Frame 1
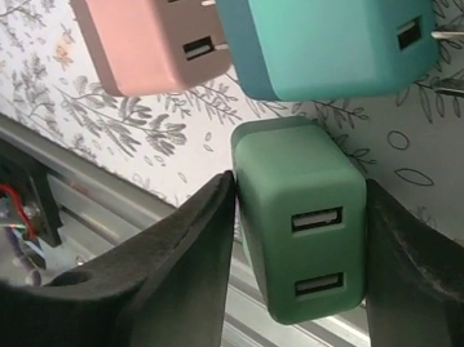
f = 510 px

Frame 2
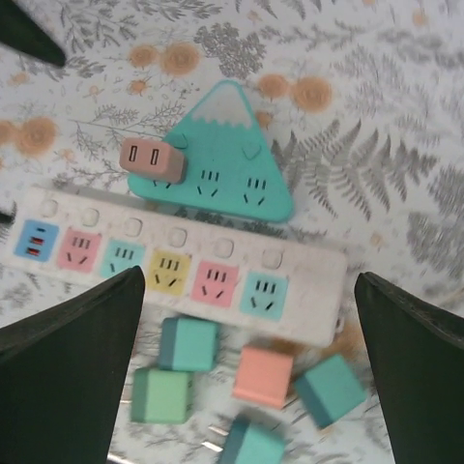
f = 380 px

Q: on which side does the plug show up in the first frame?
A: Right
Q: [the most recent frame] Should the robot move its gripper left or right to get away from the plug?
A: Right
